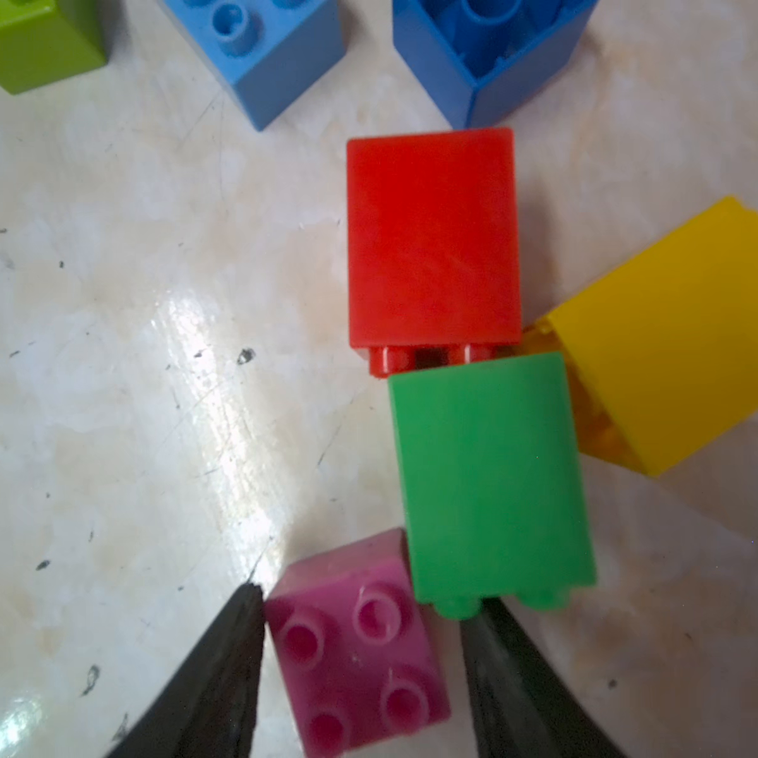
### If each object's y is its pixel distance from the top edge of the image, which is farther from zero, the pink lego brick seen at [345, 622] or the blue brick seen at [270, 45]?
A) the blue brick B) the pink lego brick
B

### Which direction, left or right, should a viewer glance to move from the blue brick seen at [270, 45] over to the red lego brick seen at [434, 251] in this picture?
A) right B) left
A

### After turning the printed photo 360 degrees, which side of the blue brick seen at [270, 45] is the dark green plastic brick seen at [484, 427] on, right or left?
A) right B) left
A

### From the camera's view, which way should the pink lego brick seen at [345, 622] not be slid if it is meant to get closer to the dark green plastic brick seen at [484, 427] sideways: left or right?
A) left B) right
A

